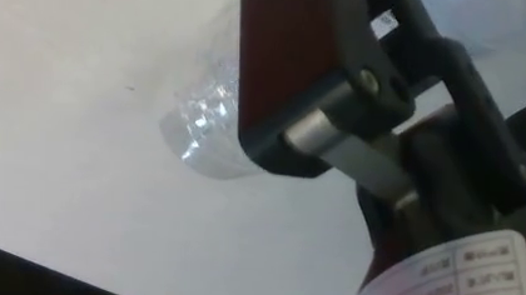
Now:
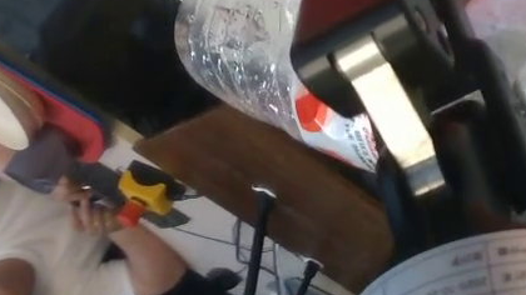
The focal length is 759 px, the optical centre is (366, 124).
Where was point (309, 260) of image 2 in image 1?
out of view
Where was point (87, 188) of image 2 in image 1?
out of view
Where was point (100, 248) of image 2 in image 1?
out of view
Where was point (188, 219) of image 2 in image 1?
out of view
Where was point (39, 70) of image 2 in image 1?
out of view
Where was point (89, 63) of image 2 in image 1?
out of view
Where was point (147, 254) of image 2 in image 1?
out of view
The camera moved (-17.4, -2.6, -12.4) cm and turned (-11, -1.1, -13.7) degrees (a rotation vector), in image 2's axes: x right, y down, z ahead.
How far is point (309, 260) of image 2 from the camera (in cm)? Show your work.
Same point in image 1: out of view, so can't triangulate
Estimated depth ≈ 136.0 cm
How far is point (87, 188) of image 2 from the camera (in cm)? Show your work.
Same point in image 1: out of view, so can't triangulate
Estimated depth ≈ 162.0 cm
